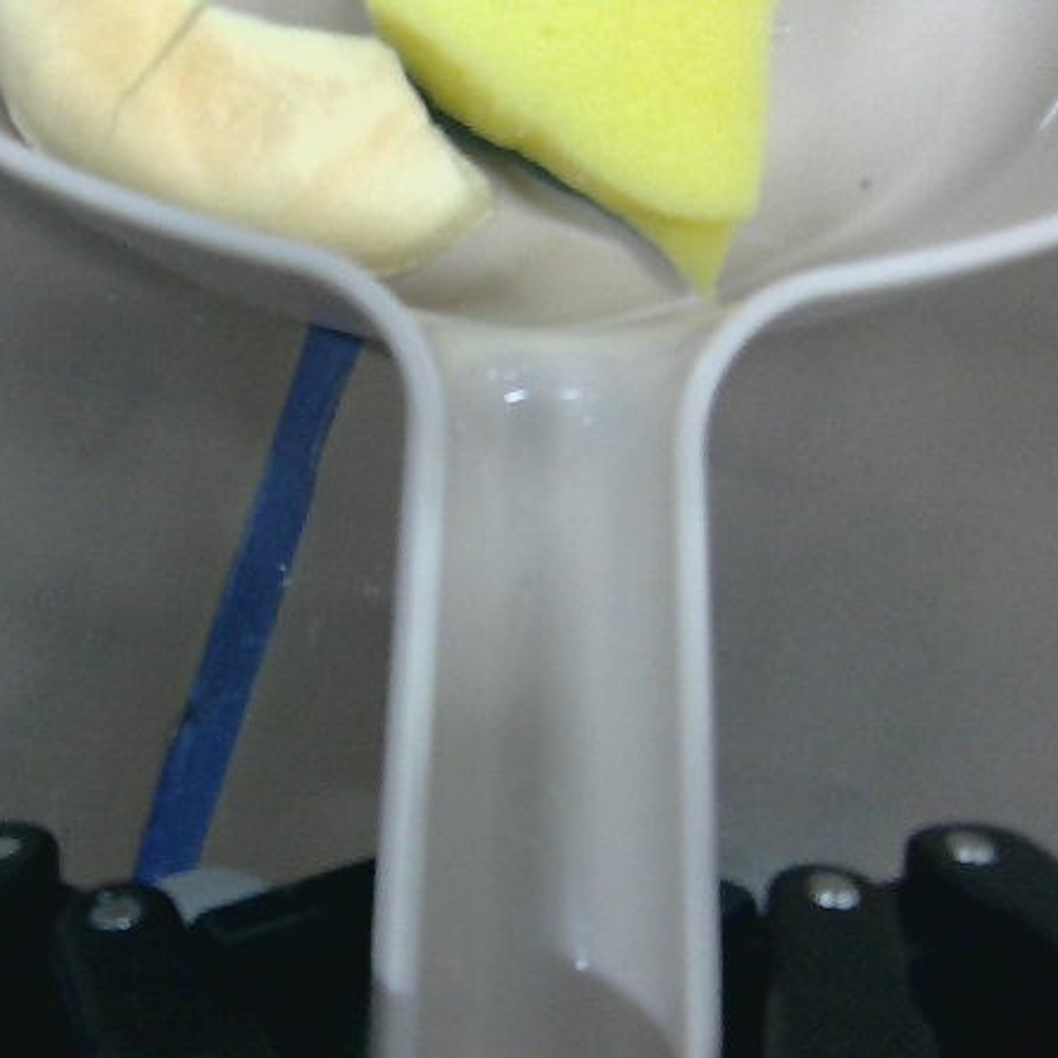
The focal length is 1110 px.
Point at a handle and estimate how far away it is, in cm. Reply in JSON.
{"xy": [545, 928], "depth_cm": 11.9}
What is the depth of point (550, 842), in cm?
12.2
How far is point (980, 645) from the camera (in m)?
0.213
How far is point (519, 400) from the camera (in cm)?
13.8
